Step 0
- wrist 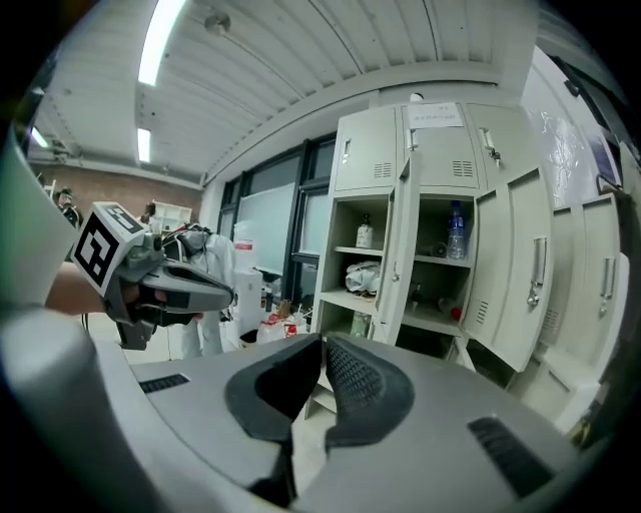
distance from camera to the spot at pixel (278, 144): 75.4 in
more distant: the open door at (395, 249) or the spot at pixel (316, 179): The spot at pixel (316, 179)
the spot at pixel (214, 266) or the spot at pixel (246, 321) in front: The spot at pixel (214, 266)
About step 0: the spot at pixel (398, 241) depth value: 14.8 in
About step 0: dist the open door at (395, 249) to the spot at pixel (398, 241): 0.9 in
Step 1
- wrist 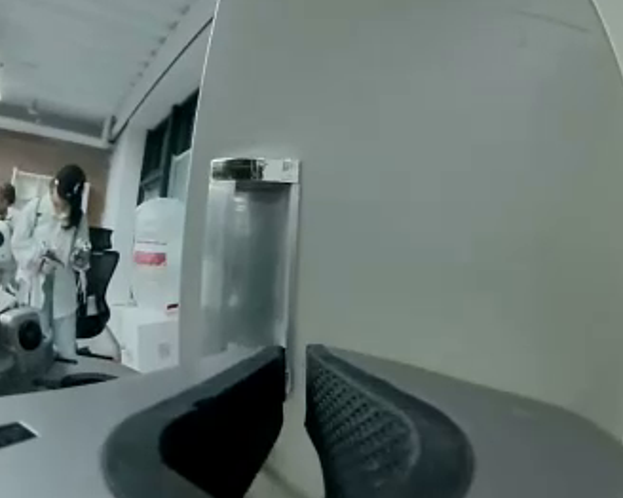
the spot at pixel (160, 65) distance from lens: 85.7 in
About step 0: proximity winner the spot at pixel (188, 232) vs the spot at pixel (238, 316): The spot at pixel (188, 232)
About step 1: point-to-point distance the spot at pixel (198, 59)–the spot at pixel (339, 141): 100.5 in
